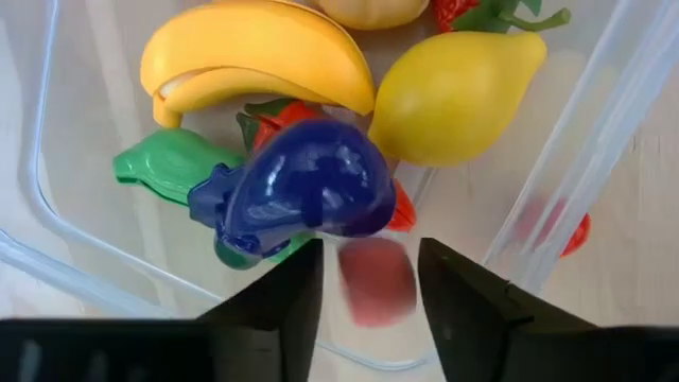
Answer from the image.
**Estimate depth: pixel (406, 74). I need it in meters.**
That's 0.112 meters.

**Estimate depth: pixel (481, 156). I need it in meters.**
That's 0.148 meters.

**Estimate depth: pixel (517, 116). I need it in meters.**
That's 0.143 meters.

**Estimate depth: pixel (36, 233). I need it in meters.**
That's 0.188 meters.

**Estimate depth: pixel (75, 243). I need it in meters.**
That's 0.185 meters.

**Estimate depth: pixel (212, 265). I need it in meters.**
That's 0.176 meters.

